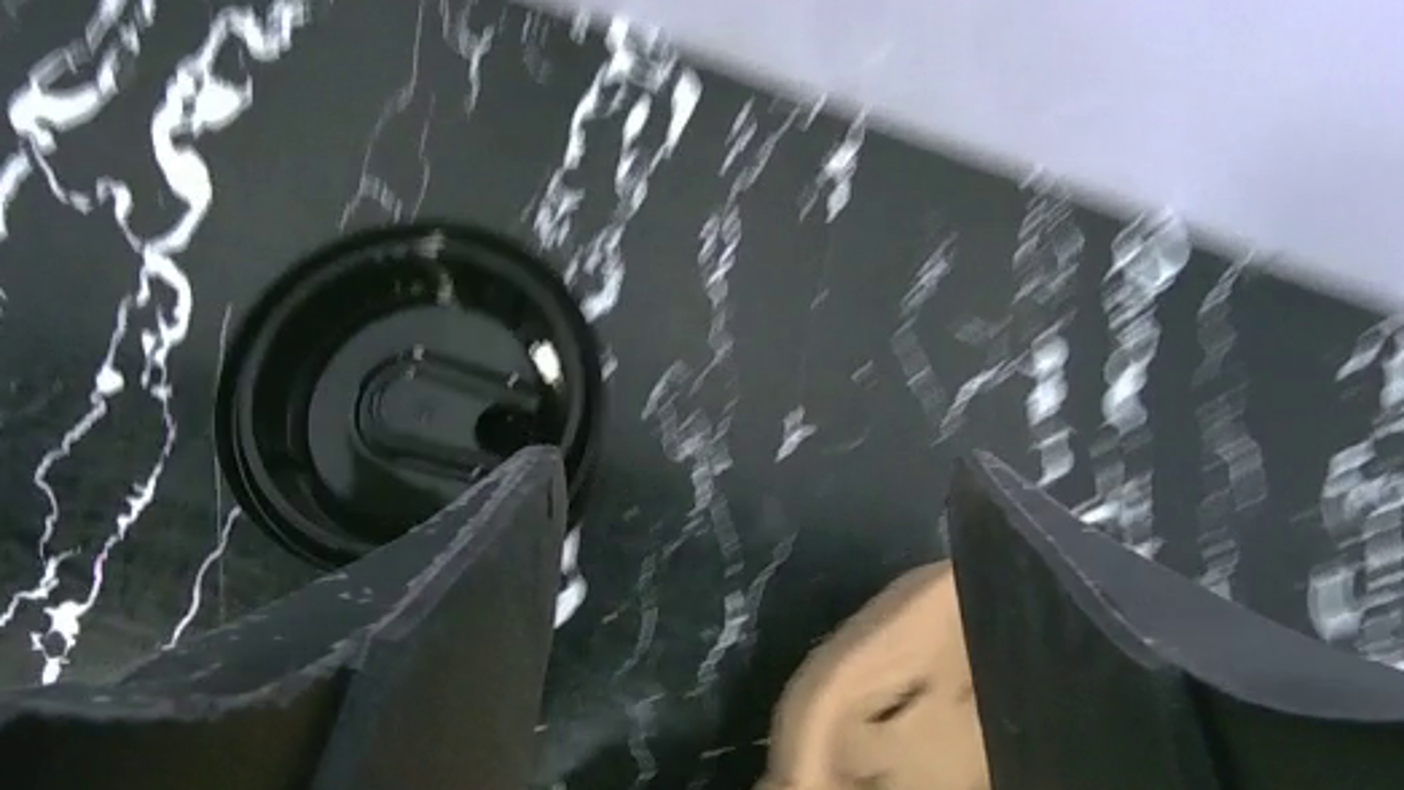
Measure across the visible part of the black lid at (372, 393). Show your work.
Actual size ~ 8.8 cm
Endpoints: (219, 426), (597, 347)
Size in pixels = sqrt((597 - 219)**2 + (426 - 347)**2) = 386 px
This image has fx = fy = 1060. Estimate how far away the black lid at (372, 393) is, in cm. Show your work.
Depth = focal length * actual size / size in pixels = 1060 * 8.8 / 386 = 24.2 cm
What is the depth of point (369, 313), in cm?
26.5
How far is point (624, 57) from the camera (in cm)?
39.0
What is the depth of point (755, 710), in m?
0.338
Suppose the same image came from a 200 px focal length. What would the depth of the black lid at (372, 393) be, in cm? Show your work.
Depth = focal length * actual size / size in pixels = 200 * 8.8 / 386 = 4.6 cm
